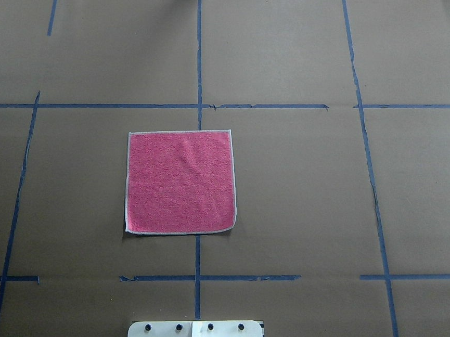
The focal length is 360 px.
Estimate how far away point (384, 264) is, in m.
0.767
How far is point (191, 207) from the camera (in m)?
0.804
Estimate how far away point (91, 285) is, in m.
0.749
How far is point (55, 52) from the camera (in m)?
0.944
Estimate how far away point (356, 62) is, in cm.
94.3
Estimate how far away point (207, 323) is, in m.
0.709
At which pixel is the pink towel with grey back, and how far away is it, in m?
(177, 182), 0.825 m
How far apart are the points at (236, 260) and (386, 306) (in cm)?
31.4
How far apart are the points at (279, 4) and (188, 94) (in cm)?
38.2
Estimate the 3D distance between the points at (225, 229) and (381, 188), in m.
0.369
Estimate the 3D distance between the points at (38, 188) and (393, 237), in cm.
79.2
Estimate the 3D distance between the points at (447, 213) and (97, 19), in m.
0.984
